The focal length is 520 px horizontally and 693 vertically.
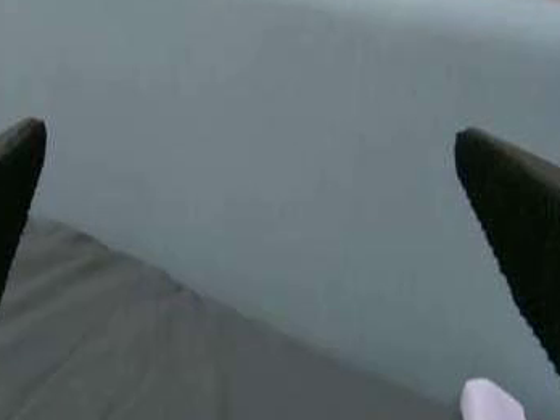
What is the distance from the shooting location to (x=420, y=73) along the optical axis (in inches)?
24.91

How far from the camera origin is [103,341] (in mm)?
574

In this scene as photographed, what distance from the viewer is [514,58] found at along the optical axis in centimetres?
60.7

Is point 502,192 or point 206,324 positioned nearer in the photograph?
point 502,192

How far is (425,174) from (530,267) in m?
0.559

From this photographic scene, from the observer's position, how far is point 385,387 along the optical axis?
2.177 feet

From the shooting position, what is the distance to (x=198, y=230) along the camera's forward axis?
2.498 ft

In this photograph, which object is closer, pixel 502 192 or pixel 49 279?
pixel 502 192

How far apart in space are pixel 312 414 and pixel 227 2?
39.0 centimetres

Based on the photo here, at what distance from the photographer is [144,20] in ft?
2.310

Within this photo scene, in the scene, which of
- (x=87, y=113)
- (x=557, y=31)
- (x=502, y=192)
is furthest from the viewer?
(x=87, y=113)

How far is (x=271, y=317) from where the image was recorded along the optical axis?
76.3 centimetres

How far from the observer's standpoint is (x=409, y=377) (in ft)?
2.387

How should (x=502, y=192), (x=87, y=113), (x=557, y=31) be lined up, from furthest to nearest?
(x=87, y=113)
(x=557, y=31)
(x=502, y=192)

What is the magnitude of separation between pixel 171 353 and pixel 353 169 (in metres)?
0.282

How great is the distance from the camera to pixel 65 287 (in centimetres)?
62.8

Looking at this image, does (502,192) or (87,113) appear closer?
(502,192)

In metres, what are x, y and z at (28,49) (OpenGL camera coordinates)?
(-0.399, 0.189, -0.766)

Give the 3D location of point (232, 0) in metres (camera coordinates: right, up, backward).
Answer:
(-0.064, 0.205, -0.668)

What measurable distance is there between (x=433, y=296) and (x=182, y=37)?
412 mm

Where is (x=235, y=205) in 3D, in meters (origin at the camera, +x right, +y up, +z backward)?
(-0.065, 0.005, -0.736)

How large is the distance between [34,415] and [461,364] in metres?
0.508

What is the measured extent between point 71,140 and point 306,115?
37.7cm
